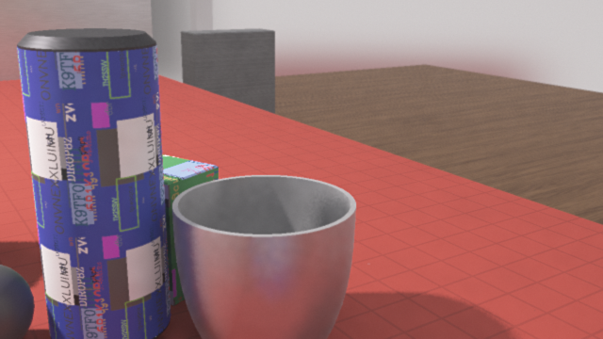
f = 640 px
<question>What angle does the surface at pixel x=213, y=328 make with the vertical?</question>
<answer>14°</answer>
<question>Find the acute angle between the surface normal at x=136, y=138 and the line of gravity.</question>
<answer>90°</answer>
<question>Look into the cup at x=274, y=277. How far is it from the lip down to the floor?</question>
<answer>61 mm</answer>
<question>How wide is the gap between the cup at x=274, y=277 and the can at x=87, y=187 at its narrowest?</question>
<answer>5 mm</answer>
